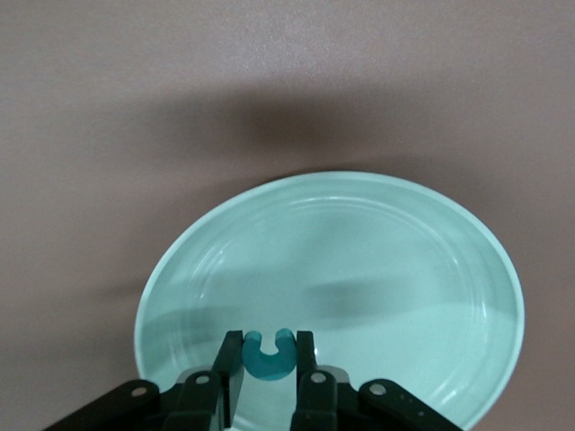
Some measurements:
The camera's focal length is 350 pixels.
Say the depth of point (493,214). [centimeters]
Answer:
about 18.2 centimeters
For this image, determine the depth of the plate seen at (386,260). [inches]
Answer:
about 7.2 inches
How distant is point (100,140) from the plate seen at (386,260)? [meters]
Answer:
about 0.152 meters
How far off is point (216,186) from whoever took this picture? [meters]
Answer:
about 0.171 meters
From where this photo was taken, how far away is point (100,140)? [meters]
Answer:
about 0.161 meters
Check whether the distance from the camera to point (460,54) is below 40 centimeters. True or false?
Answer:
true
